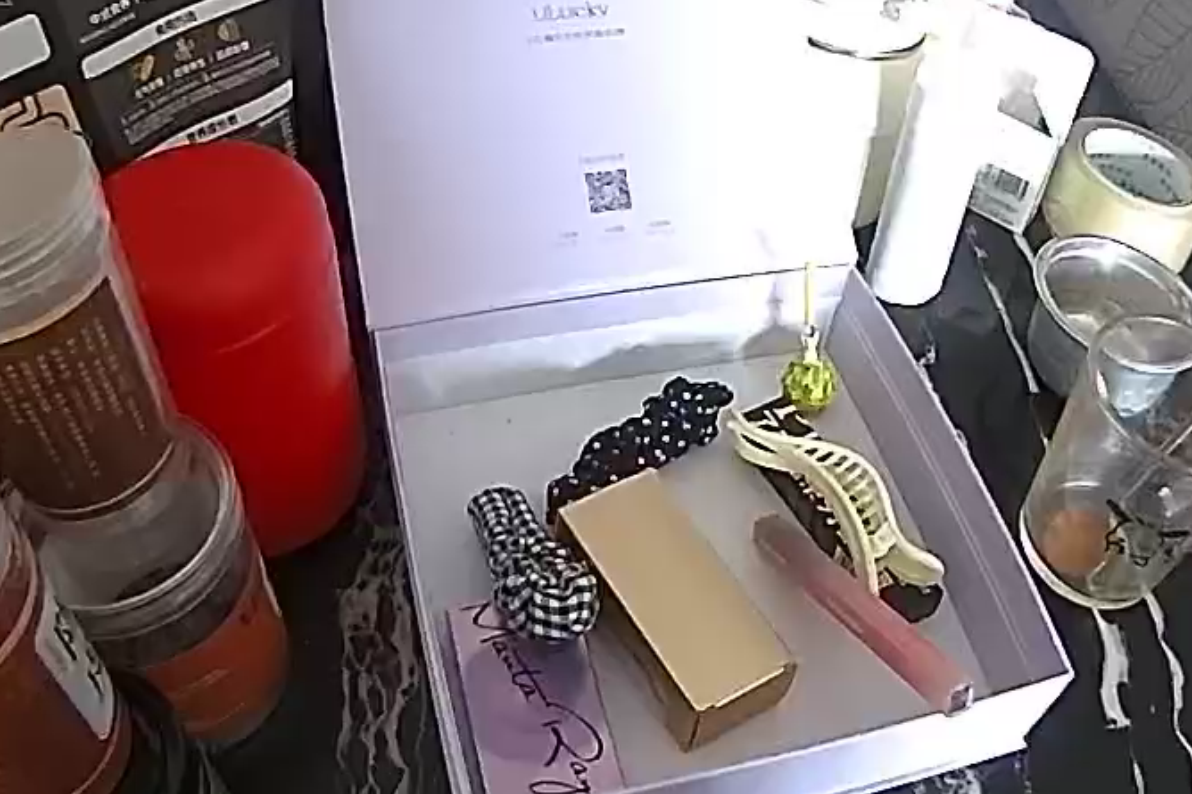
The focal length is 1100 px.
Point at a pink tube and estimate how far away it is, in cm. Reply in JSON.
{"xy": [871, 628], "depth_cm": 38.6}
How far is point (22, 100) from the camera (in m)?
0.360
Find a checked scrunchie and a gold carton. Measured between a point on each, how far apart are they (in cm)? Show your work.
Checked scrunchie: pixel (518, 548), depth ~ 41.5 cm
Gold carton: pixel (678, 611), depth ~ 39.8 cm
Difference across the image ~ 6.3 cm
Depth difference = 41.5 - 39.8 = 1.7 cm
Straight-line distance = sqrt(difference across the image**2 + depth difference**2) = sqrt(6.3**2 + 1.7**2) = 6.5 cm
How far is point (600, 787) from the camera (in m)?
0.379
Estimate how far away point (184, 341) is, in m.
0.343
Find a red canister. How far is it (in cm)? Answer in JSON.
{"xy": [238, 330], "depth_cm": 35.0}
